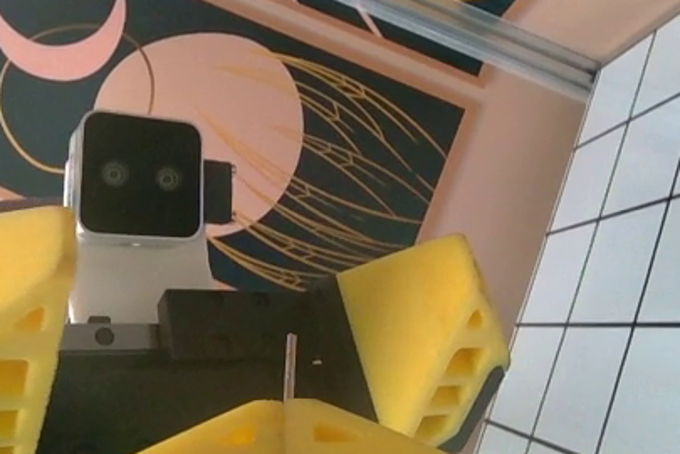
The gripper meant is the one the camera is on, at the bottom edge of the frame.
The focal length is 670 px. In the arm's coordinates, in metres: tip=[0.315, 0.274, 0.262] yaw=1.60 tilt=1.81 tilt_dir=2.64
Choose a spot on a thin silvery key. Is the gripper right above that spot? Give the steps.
Thin silvery key: at (289, 369)
Where the gripper would land: right of the image
Offset right in the image ≈ -0.006 m
Offset up in the image ≈ 0.111 m
Image right, in the arm's axes = (cos(yaw), sin(yaw)) = (cos(1.60), sin(1.60)) = (-0.029, 1.000)
Image up, in the arm's axes = (-sin(yaw), cos(yaw)) = (-1.000, -0.029)
Move = offset right × image right + offset up × image up = -0.006 × (-0.029, 1.000) + 0.111 × (-1.000, -0.029) = (-0.111, -0.009) m
Goal = tip + move = (0.315, 0.274) + (-0.111, -0.009) = (0.204, 0.265) m
Length of the move = √((-0.111)² + (-0.009)²) = 0.111 m
Lined up (within 0.02 m)? 0.111 ≥ 0.02, so no
